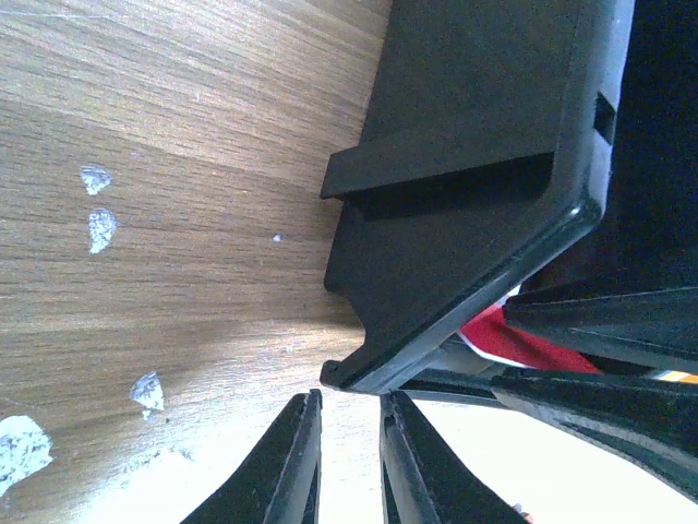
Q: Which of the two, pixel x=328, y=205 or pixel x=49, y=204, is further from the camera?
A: pixel x=328, y=205
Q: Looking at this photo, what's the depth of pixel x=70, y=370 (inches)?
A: 3.5
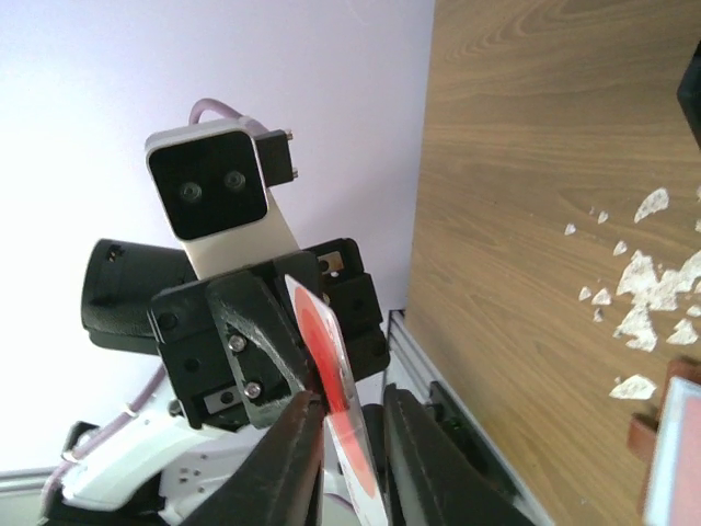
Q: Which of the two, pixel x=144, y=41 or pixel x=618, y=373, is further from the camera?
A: pixel x=144, y=41
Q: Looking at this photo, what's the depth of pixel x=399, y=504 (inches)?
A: 3.1
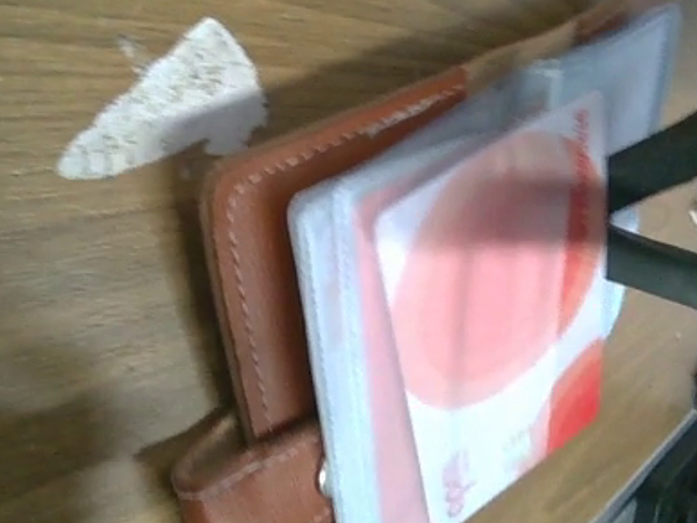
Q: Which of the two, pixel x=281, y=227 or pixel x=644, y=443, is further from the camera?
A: pixel x=644, y=443
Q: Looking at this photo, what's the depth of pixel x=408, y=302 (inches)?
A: 4.5
